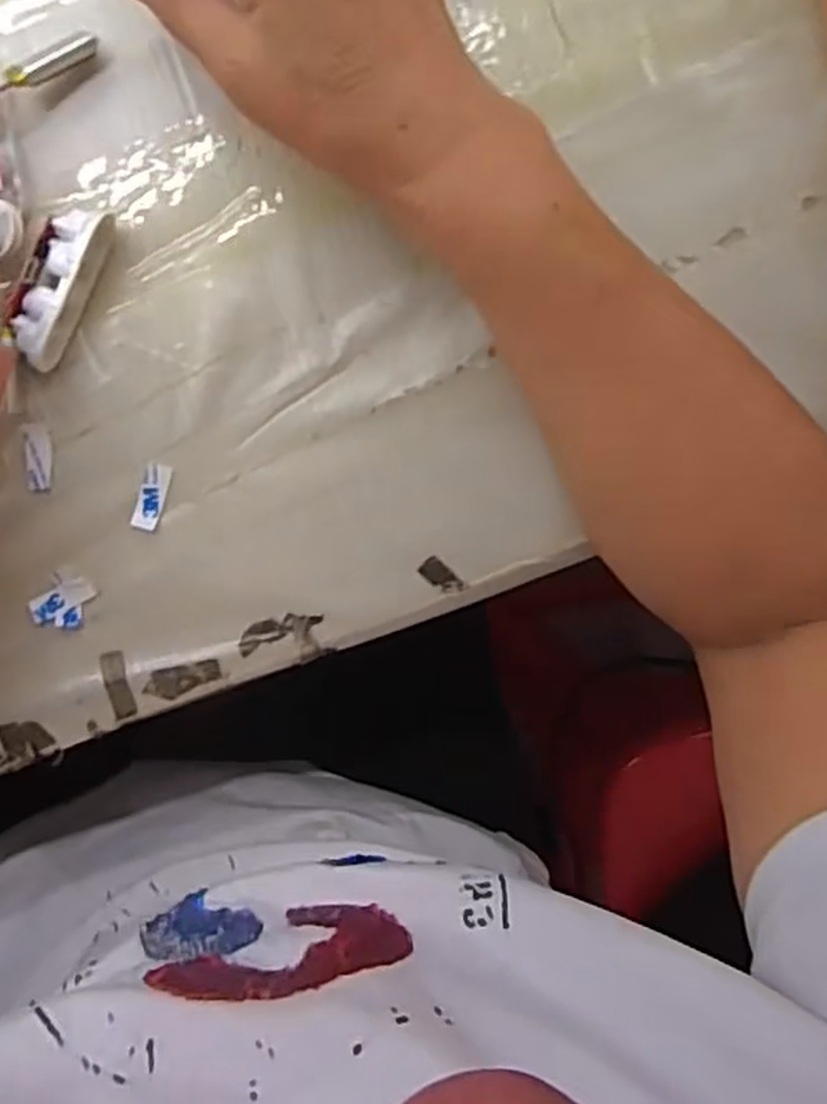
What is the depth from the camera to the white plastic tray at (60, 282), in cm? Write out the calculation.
Edge pixels: (101, 212), (32, 370)
True span across the view ≈ 6.6 cm
Apparent span = √((101 - 32)² + (370 - 212)²) = 172 px
Focal length ≈ 840 px
Depth = focal length × true span / apparent span = 840 × 6.6 / 172 = 32.2 cm
